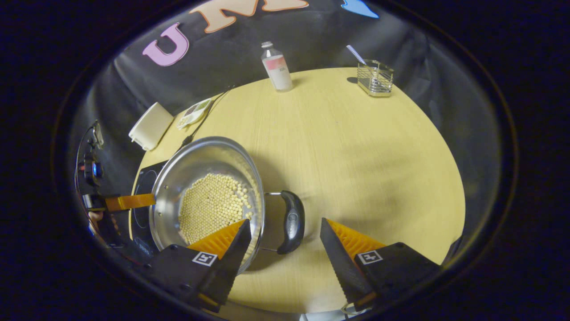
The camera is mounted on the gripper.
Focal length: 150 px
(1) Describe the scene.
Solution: A two-jawed gripper with orange inner surfaces reaches over a light wooden table. A metal pot with a black handle holds many small pale round pieces, and a bottle and a small wire basket stand towards the back of the table. Dark material hangs behind, with colourful letter shapes on it.
(2) Do you think the spot at (220,217) or the spot at (389,196) is closer to the camera?
Solution: The spot at (389,196).
(3) Give me the range from the camera to the yellow desk seen at (356,169).
Solution: 21.7 cm.
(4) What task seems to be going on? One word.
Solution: Cooking
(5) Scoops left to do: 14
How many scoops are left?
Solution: 14 scoops
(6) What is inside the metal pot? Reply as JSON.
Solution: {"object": "small pale round pieces", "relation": "in", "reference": "metal pot"}
